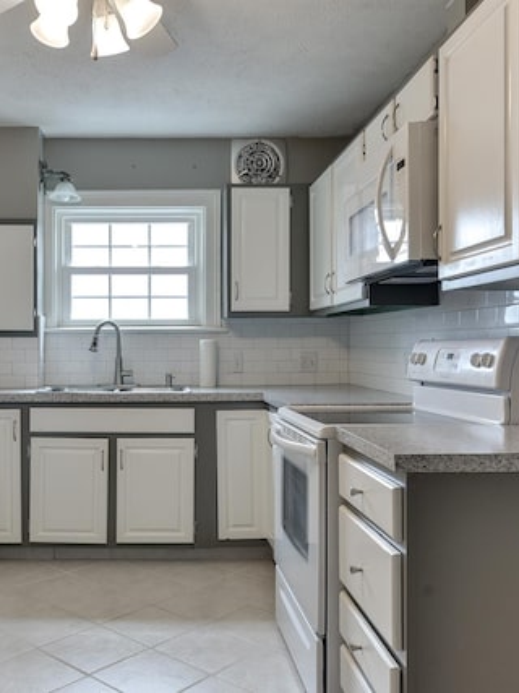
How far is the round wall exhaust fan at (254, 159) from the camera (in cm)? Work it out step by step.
Edges: (232, 161), (284, 161)
Real span ≈ 31.3 cm
Span in the image = 284 - 232 = 52 px
Focal length ≈ 640 px
Depth = focal length × real span / span in the image = 640 × 31.3 / 52 = 385.2 cm
